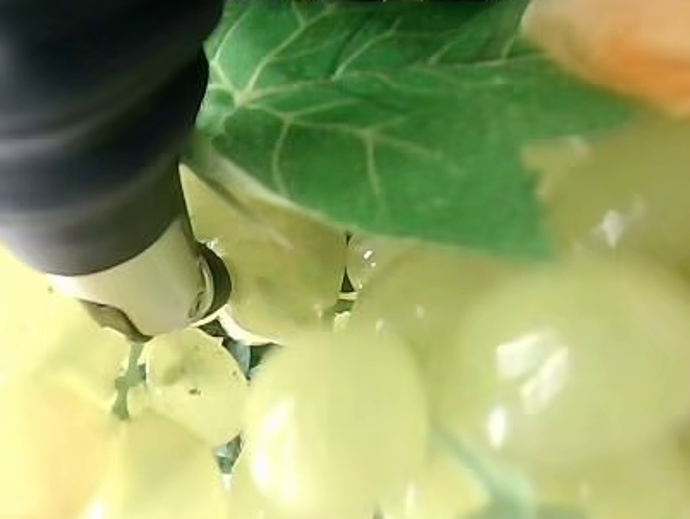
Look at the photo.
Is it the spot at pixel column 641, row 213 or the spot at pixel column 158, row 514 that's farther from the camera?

The spot at pixel column 158, row 514

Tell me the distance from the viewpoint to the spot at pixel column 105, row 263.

7.9 cm

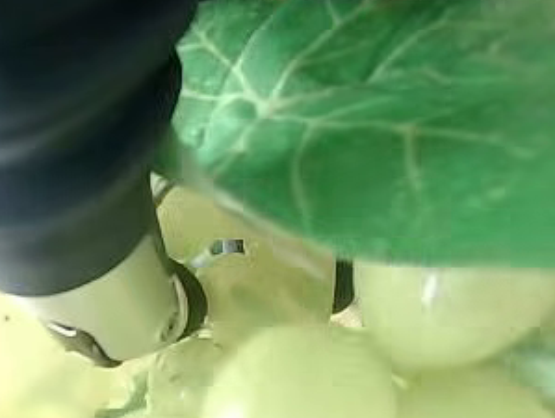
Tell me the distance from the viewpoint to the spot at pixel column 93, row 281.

8.1 cm

